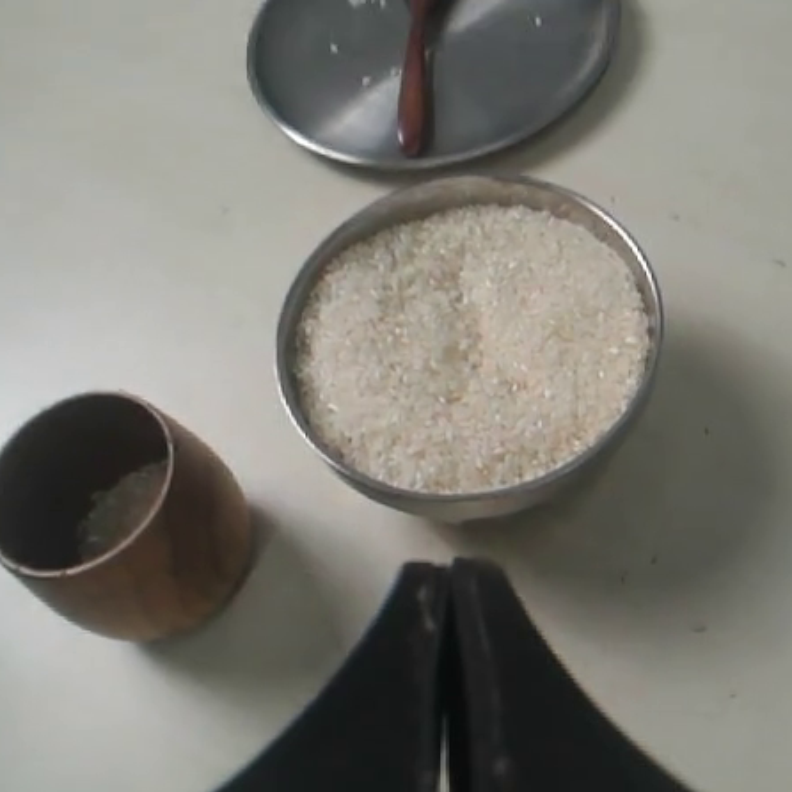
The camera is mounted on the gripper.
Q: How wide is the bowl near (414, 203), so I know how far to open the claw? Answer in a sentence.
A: The bowl near (414, 203) is roughly 5.3 inches across.
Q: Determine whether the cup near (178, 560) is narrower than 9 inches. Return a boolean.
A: True
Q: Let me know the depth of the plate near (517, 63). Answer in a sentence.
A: From where the picture was taken, the plate near (517, 63) is about 18.0 inches away.
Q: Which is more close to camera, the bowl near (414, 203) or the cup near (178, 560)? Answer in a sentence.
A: Between the bowl near (414, 203) and the cup near (178, 560), the one more in the foreground is the cup.
